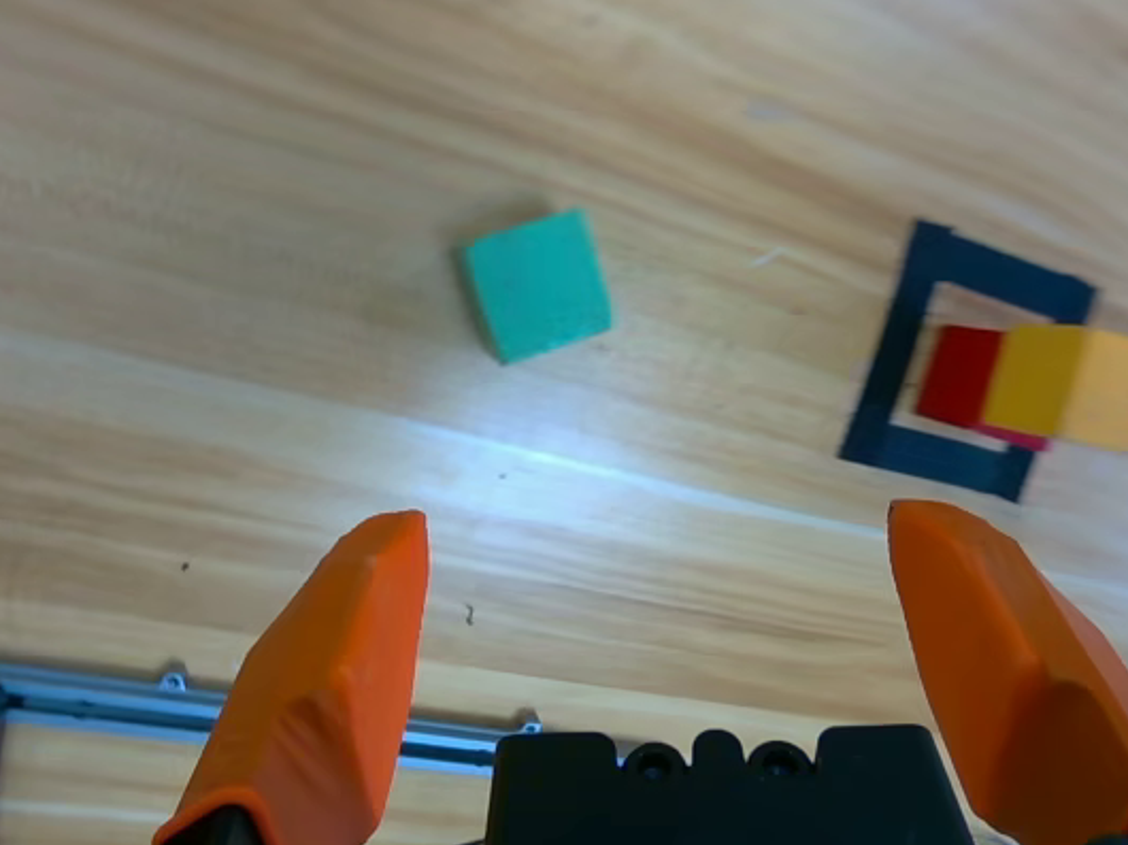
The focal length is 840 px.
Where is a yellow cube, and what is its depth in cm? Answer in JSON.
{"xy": [1075, 384], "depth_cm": 28.4}
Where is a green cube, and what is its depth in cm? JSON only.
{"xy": [537, 284], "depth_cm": 26.6}
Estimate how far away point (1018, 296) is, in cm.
36.1
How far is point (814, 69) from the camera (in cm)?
31.3
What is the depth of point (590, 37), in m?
0.290
